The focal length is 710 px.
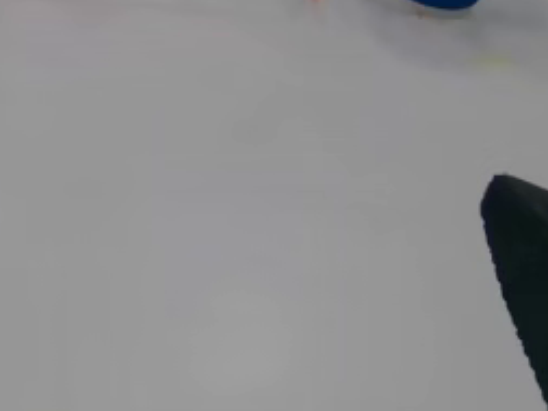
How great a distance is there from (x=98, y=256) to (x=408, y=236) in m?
0.144

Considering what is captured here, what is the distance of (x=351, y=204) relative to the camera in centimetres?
35.1

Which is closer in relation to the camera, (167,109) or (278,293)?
(278,293)

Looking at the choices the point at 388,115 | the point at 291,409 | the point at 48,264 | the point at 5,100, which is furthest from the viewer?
the point at 388,115

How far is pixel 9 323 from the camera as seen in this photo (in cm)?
26.1

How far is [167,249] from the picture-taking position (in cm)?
30.6

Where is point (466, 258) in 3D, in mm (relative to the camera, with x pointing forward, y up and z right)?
(337, -24, 86)

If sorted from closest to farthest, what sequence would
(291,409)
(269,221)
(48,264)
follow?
(291,409) < (48,264) < (269,221)

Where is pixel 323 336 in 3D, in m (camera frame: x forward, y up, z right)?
(0.288, -0.053, 0.019)

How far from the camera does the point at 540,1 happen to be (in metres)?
0.558

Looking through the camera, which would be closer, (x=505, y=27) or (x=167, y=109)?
(x=167, y=109)

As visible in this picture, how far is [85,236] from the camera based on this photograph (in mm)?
301

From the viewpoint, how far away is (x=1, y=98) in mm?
362

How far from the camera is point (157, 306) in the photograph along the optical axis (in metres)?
0.282

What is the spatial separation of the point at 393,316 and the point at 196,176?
114mm

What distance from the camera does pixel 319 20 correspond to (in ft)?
1.581

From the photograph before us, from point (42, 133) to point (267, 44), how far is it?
165mm

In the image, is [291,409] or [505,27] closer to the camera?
[291,409]

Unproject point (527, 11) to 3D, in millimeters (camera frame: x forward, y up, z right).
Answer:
(540, 138, 177)

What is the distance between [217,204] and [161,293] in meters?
0.062

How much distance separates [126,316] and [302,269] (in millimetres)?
81

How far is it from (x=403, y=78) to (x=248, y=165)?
137 mm

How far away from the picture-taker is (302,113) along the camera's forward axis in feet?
1.311
